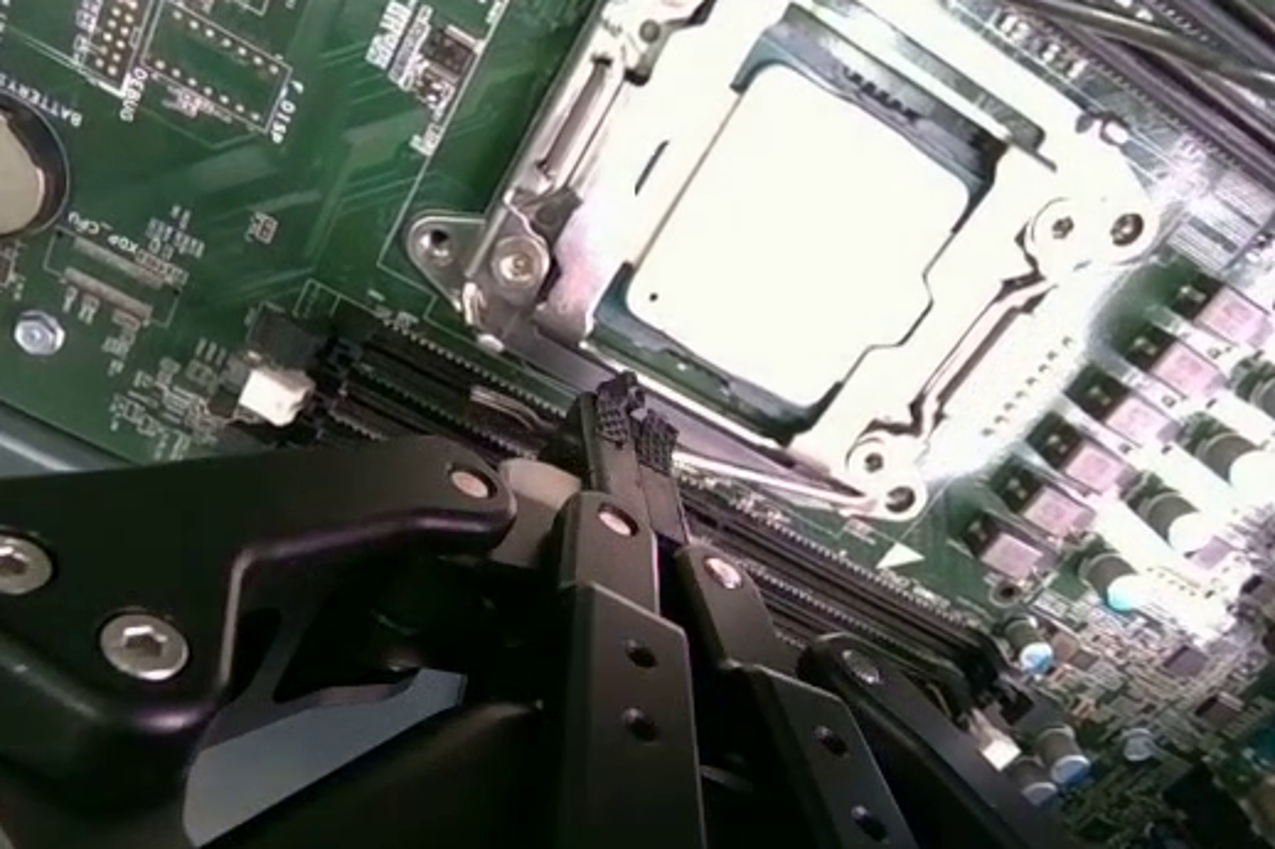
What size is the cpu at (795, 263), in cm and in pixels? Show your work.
Real size ≈ 4.3 cm
Edges: (728, 373), (881, 123)
Size in the image = √((881 − 728)² + (373 − 123)²) = 293 px
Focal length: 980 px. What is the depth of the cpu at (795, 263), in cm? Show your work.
Distance = focal length × real size / size in the image = 980 × 4.3 / 293 = 14.4 cm
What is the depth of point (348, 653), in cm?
10.8
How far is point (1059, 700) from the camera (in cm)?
20.1
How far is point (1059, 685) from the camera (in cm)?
19.9
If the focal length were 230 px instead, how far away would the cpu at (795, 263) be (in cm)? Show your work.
Distance = focal length × real size / size in the image = 230 × 4.3 / 293 = 3.4 cm
